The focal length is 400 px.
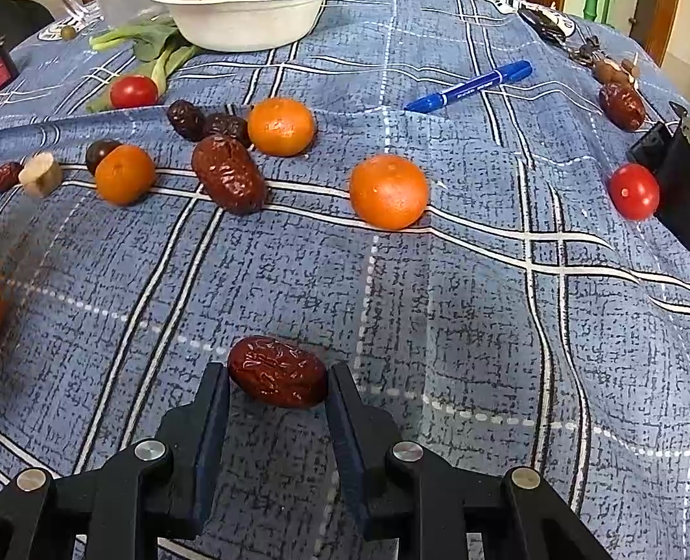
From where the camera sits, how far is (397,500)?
0.226 ft

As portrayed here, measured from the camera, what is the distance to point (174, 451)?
74mm

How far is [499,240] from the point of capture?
166mm

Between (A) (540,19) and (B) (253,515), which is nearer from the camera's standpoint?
(B) (253,515)

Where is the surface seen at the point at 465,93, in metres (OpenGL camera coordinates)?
(0.083, 0.118, -0.230)

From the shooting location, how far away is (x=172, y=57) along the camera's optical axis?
0.27 m

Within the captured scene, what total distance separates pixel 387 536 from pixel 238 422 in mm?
71

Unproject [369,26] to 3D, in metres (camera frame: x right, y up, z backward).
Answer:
(0.030, 0.214, -0.291)

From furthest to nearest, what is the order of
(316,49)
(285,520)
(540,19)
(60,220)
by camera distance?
(540,19) → (316,49) → (60,220) → (285,520)

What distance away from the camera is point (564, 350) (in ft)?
0.44

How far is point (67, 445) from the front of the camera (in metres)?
0.11

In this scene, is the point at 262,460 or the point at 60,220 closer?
the point at 262,460

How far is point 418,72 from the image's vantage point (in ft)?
0.81

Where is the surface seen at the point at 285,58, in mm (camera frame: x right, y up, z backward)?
(-38, 163, -258)

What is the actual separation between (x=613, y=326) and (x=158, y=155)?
0.24 m

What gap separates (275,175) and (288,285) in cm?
6.3

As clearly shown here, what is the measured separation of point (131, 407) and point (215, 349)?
1.49 inches

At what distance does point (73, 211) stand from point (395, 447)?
0.20 metres

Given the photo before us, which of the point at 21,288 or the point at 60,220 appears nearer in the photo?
the point at 21,288

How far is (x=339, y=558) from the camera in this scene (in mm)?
98

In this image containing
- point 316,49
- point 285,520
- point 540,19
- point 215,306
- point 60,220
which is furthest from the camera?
point 540,19

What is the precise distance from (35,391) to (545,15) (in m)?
0.52

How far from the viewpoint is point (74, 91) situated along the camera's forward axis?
0.794 ft
